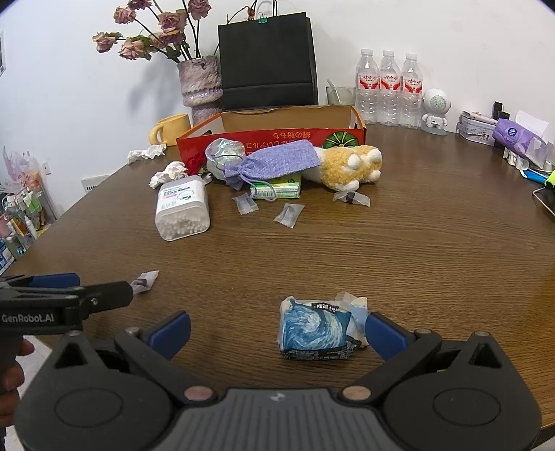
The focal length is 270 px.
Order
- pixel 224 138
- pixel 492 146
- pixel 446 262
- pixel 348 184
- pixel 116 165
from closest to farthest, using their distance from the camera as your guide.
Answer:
pixel 446 262, pixel 348 184, pixel 224 138, pixel 492 146, pixel 116 165

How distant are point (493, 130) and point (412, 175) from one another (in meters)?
0.424

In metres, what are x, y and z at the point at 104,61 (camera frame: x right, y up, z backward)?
(-0.717, 0.707, -0.796)

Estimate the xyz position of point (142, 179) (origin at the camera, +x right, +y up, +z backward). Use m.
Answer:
(-0.284, 0.103, -0.514)

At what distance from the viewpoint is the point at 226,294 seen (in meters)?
0.230

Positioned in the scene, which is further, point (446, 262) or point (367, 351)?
point (446, 262)

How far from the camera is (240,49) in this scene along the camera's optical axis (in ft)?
2.069

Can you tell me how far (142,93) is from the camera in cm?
86.2

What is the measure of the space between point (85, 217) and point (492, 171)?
2.677 feet

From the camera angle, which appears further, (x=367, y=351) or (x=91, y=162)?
(x=91, y=162)

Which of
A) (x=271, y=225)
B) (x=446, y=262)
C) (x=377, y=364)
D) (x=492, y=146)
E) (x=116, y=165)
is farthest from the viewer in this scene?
(x=116, y=165)

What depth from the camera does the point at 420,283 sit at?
8.49 inches

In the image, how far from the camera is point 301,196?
0.365m

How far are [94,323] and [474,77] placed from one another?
3.396 ft

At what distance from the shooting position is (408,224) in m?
0.292

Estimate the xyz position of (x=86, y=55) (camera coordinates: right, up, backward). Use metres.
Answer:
(-0.833, 0.776, -0.783)

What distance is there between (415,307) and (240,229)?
0.208m

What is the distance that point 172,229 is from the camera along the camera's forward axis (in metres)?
0.302

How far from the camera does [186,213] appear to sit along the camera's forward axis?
298mm

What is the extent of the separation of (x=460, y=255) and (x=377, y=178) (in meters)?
0.176

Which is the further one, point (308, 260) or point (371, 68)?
point (371, 68)

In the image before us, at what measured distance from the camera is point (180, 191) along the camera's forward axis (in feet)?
1.045

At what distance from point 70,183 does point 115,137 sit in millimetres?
558
